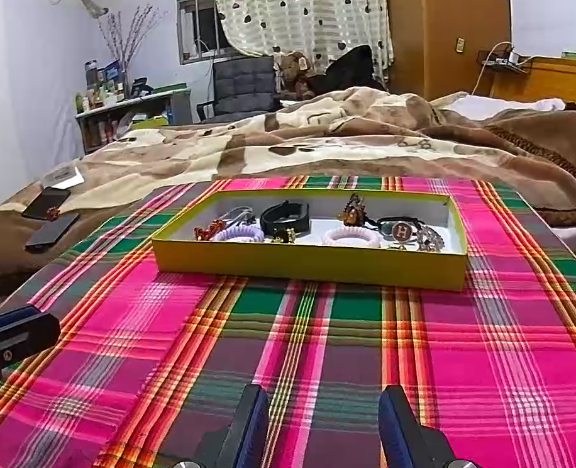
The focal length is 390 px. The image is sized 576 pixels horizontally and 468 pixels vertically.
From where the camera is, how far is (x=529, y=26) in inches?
63.03

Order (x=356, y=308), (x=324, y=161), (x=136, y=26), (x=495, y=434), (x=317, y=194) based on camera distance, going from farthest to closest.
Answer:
1. (x=136, y=26)
2. (x=324, y=161)
3. (x=317, y=194)
4. (x=356, y=308)
5. (x=495, y=434)

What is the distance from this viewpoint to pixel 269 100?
259.9cm

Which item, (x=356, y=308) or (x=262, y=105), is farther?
(x=262, y=105)

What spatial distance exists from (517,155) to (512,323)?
893mm

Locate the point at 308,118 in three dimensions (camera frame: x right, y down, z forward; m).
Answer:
(0.075, -0.463, 1.499)

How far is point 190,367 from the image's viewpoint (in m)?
0.23

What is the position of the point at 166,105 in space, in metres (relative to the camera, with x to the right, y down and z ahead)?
(-0.836, -0.907, 2.491)

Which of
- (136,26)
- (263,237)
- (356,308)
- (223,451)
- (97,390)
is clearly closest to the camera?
(223,451)

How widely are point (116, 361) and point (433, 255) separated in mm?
247

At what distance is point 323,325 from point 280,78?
2644mm

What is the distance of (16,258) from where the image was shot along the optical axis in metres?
0.63

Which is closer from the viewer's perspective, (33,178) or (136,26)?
(33,178)

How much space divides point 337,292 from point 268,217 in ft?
0.54

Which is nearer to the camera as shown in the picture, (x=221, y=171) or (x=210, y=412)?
(x=210, y=412)

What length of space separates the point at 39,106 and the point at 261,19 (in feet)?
5.30

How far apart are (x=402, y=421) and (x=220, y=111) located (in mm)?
2769

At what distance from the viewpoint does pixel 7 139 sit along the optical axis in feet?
5.37

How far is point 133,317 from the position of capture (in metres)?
0.30

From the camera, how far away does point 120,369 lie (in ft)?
0.78

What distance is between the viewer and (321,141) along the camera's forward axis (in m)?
1.16

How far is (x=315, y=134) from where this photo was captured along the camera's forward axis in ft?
4.25

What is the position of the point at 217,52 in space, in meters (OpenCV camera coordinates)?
(-0.547, -1.389, 2.681)
